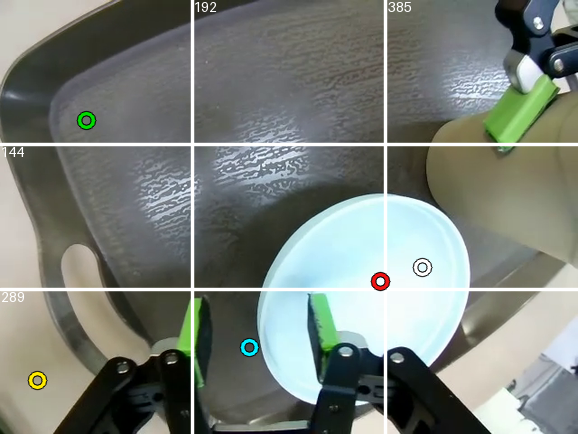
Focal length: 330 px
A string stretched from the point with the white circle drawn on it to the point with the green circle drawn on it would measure 0.191 m.
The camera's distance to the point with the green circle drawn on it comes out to 0.145 m.
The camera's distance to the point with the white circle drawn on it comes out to 0.157 m.
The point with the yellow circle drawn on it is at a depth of 0.171 m.
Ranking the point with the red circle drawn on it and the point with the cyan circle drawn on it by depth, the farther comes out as the point with the cyan circle drawn on it.
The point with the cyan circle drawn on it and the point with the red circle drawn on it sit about 0.092 m from each other.
